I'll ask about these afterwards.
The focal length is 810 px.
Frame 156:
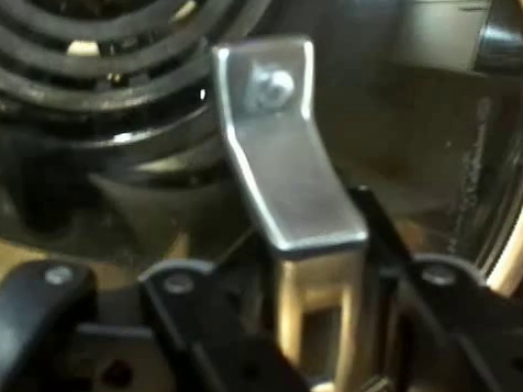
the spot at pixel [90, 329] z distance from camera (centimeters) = 11.1
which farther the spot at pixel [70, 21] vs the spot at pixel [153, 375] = spot at pixel [70, 21]
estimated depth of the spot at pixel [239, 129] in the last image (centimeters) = 15.6
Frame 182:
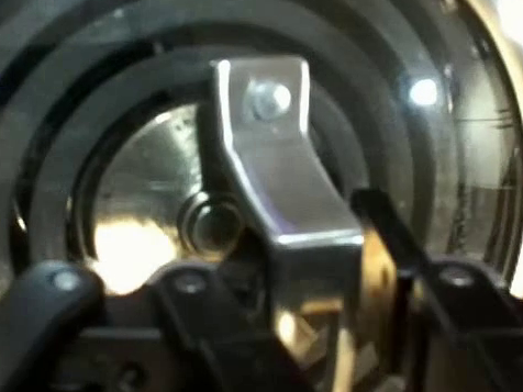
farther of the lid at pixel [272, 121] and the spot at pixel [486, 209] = spot at pixel [486, 209]
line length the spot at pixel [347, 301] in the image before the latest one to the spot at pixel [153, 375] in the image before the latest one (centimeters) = 4.1
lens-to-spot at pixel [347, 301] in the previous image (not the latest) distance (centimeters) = 14.0
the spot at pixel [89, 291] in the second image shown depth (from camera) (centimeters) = 12.2
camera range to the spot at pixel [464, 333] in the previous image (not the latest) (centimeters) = 11.2
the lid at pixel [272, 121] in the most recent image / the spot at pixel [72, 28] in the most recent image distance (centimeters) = 4.4
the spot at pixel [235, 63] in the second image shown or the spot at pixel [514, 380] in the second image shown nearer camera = spot at pixel [514, 380] in the second image shown
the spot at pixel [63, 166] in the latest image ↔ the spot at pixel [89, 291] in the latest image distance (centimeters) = 4.5
